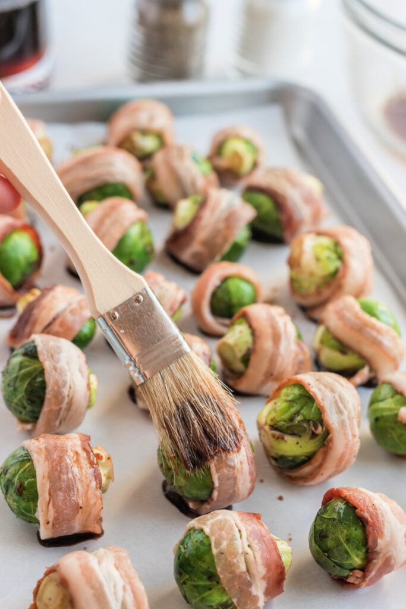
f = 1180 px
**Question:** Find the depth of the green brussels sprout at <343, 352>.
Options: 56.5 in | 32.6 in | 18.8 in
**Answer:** 18.8 in

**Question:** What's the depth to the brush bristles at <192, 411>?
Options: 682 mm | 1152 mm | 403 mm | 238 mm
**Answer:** 403 mm

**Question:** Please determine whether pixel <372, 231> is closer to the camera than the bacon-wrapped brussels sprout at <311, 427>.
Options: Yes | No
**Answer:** No

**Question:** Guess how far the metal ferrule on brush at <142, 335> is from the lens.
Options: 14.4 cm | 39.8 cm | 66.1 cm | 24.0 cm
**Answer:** 39.8 cm

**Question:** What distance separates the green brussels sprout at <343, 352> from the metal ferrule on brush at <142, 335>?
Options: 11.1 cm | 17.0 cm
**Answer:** 11.1 cm

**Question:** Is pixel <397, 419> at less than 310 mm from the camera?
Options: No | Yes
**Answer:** No

